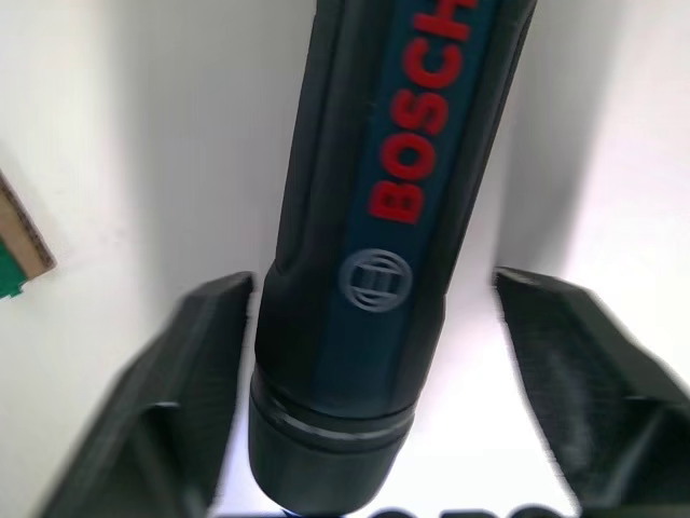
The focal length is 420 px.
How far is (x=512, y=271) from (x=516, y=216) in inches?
0.75

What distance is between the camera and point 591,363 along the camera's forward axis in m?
0.065

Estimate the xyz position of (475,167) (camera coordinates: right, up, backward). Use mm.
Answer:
(24, 16, -76)

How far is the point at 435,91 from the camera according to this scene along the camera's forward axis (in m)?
0.067

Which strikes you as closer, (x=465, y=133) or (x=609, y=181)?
(x=465, y=133)

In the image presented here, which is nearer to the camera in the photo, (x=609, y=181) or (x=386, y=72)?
(x=386, y=72)

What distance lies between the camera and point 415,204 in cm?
7.2

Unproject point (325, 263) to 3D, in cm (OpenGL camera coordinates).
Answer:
(-0.4, -0.2, -7.6)

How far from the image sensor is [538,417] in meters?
0.081

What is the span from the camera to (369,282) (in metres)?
0.075

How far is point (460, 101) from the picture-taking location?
2.71 inches

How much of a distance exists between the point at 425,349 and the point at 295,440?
0.109ft

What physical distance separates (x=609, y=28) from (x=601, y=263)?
0.057m

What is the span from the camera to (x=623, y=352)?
0.064 meters

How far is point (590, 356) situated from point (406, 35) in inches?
2.25

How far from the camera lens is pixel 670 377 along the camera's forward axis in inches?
2.39

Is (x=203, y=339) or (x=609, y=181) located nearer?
(x=203, y=339)

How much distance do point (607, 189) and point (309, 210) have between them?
79mm

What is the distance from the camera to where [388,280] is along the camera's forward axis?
7.6 centimetres

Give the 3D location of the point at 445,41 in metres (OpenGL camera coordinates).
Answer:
(0.015, 0.033, -0.064)
